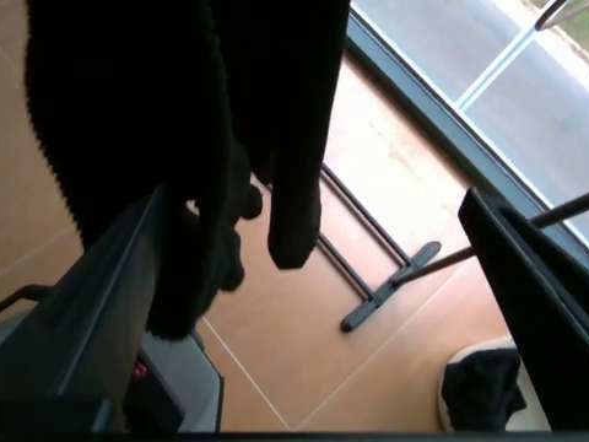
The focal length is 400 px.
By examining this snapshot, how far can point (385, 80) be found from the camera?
125.7 centimetres

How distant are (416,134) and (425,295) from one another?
496 millimetres

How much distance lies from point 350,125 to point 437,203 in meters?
0.353

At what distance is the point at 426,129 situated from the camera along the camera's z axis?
1246mm

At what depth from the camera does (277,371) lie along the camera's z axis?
3.351 feet

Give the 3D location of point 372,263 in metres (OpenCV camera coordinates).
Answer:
(0.222, 0.118, 1.124)

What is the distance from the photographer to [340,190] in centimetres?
116.2

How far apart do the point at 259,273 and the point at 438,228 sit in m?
0.544

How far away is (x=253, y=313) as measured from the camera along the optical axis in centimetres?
104.9

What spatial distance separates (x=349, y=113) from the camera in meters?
1.228

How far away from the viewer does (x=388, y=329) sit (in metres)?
1.085

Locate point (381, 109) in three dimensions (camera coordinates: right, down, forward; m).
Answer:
(0.273, -0.351, 1.246)

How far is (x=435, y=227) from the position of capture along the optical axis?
117.4 centimetres

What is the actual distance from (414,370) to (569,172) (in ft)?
2.533

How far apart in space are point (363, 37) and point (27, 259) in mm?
1214

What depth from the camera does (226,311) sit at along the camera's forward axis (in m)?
1.042

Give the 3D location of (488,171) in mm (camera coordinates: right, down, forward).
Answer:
(606, -156, 1234)

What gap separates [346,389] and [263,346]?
0.800 ft
